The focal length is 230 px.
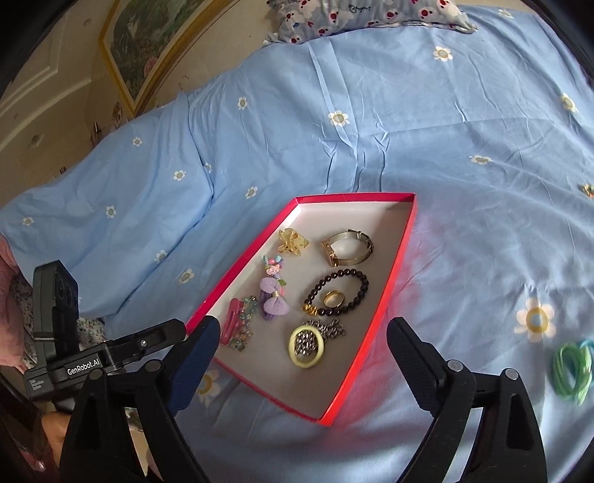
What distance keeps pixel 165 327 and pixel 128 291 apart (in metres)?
0.583

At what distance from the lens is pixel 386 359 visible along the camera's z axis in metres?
0.160

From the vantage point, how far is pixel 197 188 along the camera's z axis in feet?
2.472

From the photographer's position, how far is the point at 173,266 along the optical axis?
54.9 centimetres

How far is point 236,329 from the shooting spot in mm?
249

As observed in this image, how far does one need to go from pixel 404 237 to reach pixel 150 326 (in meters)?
0.489

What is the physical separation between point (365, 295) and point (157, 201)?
77.7cm

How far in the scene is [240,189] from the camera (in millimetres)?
698

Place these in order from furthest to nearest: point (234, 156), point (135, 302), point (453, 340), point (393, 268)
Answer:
point (234, 156) > point (135, 302) > point (393, 268) > point (453, 340)

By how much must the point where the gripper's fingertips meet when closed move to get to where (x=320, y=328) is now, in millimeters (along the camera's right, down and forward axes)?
(17, 34, 81)

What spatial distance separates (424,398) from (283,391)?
0.481ft

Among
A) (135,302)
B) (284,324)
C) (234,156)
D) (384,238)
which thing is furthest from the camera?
(234,156)

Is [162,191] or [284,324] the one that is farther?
[162,191]

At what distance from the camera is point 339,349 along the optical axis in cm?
18.8

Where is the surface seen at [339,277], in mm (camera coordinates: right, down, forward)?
(43, 26, 257)

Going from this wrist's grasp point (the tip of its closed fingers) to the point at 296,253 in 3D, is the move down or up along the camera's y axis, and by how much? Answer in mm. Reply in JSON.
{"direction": "up", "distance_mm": 38}

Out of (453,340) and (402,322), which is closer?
(402,322)

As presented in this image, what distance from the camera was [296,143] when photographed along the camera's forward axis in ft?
1.789

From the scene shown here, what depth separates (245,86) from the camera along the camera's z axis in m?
0.545

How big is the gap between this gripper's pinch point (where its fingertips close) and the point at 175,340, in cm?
10.2

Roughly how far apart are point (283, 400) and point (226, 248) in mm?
367

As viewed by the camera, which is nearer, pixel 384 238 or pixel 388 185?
pixel 384 238

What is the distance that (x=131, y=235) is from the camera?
594mm

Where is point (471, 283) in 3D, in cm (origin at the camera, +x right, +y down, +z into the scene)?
(15.9, 2.7, 17.0)

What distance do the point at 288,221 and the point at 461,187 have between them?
0.285m

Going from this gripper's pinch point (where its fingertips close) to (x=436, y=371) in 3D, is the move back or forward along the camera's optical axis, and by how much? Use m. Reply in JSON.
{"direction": "back", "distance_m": 0.066}

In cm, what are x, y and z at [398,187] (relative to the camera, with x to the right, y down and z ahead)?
(15.7, -10.9, 33.6)
